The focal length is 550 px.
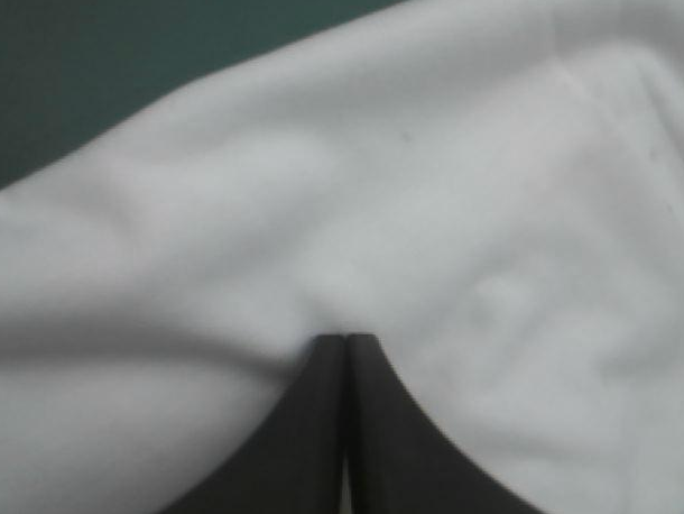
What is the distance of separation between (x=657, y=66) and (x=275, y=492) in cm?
16.4

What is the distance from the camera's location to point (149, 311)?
102 millimetres

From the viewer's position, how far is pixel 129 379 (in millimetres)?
105

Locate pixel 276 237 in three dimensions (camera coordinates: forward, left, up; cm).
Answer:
(11.4, 1.4, 0.4)

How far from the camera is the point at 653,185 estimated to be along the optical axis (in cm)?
16.2

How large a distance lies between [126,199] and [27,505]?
0.06m

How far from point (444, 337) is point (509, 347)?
1.9 centimetres

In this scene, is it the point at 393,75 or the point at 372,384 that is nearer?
the point at 372,384

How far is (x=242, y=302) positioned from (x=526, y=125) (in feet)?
0.29

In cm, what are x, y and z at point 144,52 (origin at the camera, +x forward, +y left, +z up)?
(11.4, 4.1, 4.3)

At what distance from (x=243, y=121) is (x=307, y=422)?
0.06 metres

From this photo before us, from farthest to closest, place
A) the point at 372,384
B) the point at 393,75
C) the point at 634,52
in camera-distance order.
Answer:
the point at 634,52, the point at 393,75, the point at 372,384

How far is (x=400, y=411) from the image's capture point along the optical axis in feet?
0.28

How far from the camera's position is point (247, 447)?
0.08 m

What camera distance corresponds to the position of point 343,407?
9.8cm

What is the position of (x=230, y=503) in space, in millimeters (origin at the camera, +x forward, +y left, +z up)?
(63, 12, -27)

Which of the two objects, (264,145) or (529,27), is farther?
(529,27)

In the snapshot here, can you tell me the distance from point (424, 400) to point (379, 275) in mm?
31

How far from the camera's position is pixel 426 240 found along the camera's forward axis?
13.0 cm

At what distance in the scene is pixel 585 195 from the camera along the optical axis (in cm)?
15.4

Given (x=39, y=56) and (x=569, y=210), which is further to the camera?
(x=569, y=210)

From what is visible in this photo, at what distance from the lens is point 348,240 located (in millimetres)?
123

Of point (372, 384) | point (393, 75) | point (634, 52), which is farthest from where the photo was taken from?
point (634, 52)
